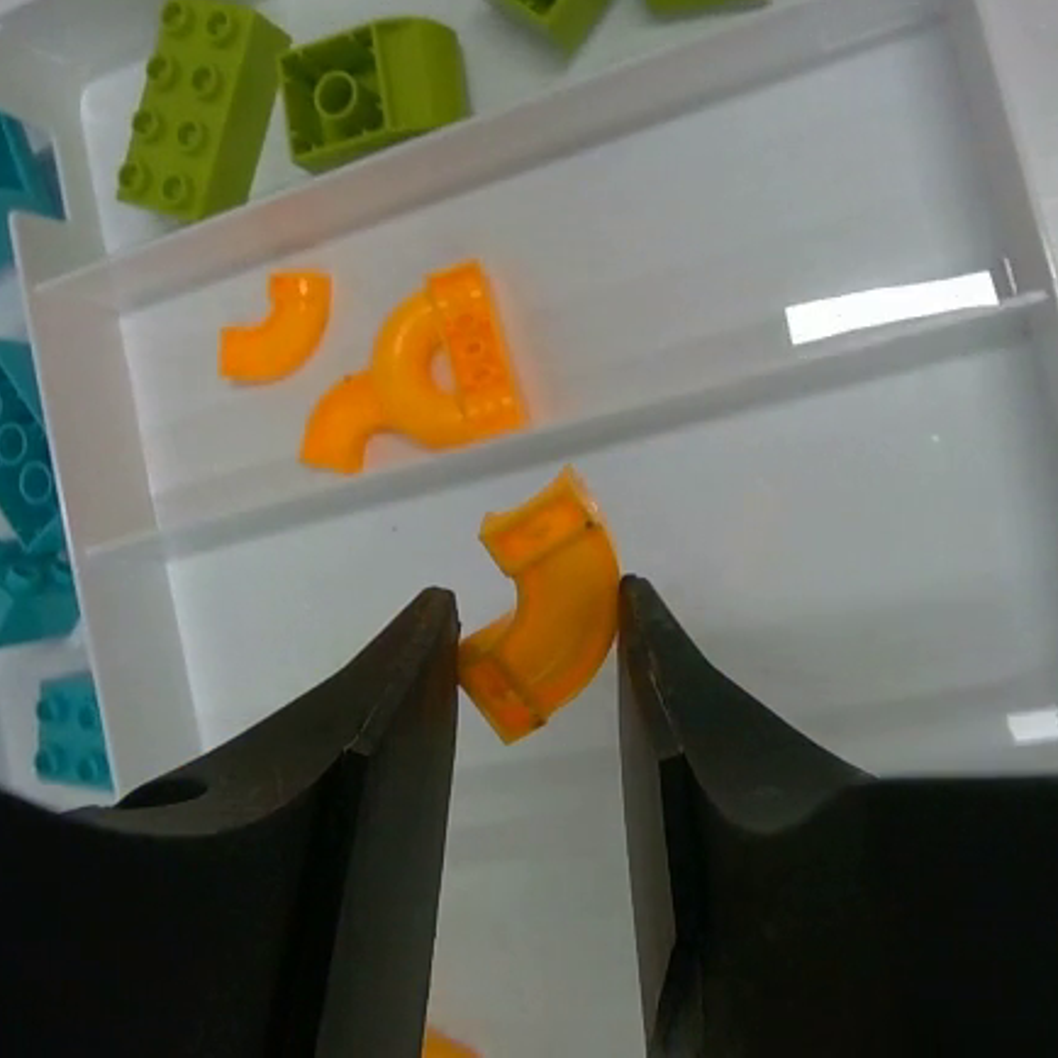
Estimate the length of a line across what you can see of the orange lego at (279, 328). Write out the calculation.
Real span ≈ 4.1 cm
Edges: (233, 379), (325, 278)
Span in the image = sqrt((325 - 233)^2 + (379 - 278)^2) = 137 px
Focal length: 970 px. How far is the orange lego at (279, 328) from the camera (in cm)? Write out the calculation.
Depth = focal length * real span / span in the image = 970 * 4.1 / 137 = 29.0 cm
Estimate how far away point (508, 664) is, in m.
0.14
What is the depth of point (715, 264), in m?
0.25
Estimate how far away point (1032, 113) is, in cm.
23.0
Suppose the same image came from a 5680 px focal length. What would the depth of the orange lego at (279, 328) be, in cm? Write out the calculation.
Depth = focal length * real span / span in the image = 5680 * 4.1 / 137 = 170.0 cm
